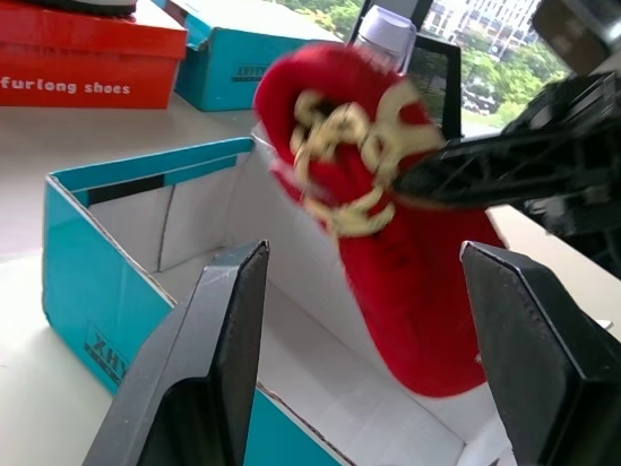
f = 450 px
Question: Distance from camera to the point at column 313, row 386: does it exceed 160 mm? (yes/no)
Answer: Yes

Question: Distance from camera to the shoe at column 385, row 244: does it exceed 100 mm? (yes/no)
Answer: Yes

Question: Distance from camera to the point at column 620, row 137: does it exceed 70 mm? (yes/no)
Answer: Yes

Question: Distance from camera to the point at column 559, row 439: does it exceed 33 mm? (yes/no)
Answer: Yes

Question: Distance from camera to the point at column 108, row 326: does it exceed 480 mm? (yes/no)
Answer: No

Question: Distance from camera to the point at column 334, row 175: does it exceed 220 mm? (yes/no)
Answer: No

Question: What distance is there between the point at column 108, row 326 and the shoe at column 385, row 244? Roughly is fine.
Answer: 125 mm

